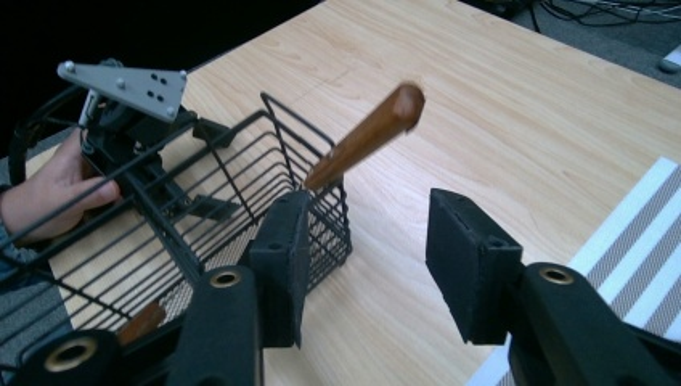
Input: Camera-to-spot at pixel (445, 92) range? In cm, please. Number only.
Output: 40.1
Input: Distance from camera: which is greater, the tabletop seen at (513, 113) or the spot at pixel (28, 195)?
Output: tabletop seen at (513, 113)
Input: What's the depth to the spot at pixel (580, 26)? In cm, please. Number only.
Output: 146.2
Input: Need the camera-distance difference: the spot at pixel (570, 18) minus the spot at pixel (511, 119). In cm, please. Number only.
Output: 112.6
